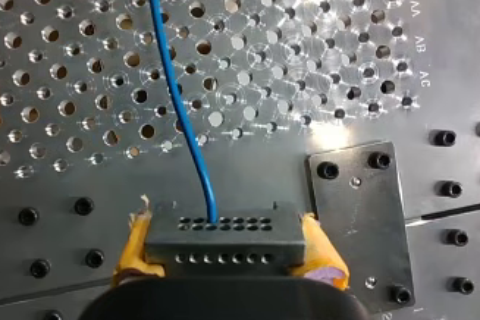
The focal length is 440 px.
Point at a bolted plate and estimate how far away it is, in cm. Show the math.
Pixel: (364, 225)
Opposite edges: (349, 149), (374, 311)
Apparent size = sqrt((374 - 349)^2 + (311 - 149)^2) = 164 px
True size: about 9.8 cm
Depth = focal length * true size / apparent size = 440 * 9.8 / 164 = 26.3 cm
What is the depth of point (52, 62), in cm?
24.1
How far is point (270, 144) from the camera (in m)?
0.255
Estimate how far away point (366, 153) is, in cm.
25.5
